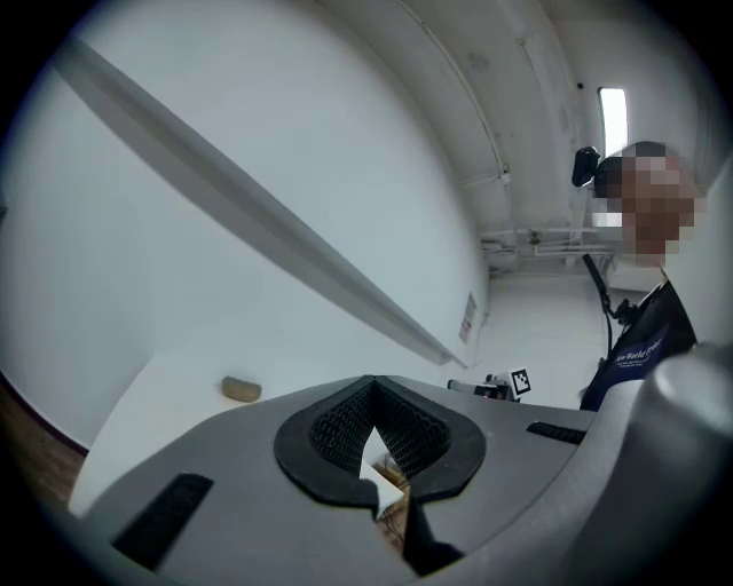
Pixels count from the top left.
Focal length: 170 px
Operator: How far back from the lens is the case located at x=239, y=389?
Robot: 55.4 cm
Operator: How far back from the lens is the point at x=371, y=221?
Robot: 87.5 cm
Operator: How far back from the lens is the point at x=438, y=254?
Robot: 137.1 cm
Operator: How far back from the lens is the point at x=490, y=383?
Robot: 31.3 cm
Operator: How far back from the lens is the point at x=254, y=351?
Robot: 68.7 cm
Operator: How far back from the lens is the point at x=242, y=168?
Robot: 45.4 cm
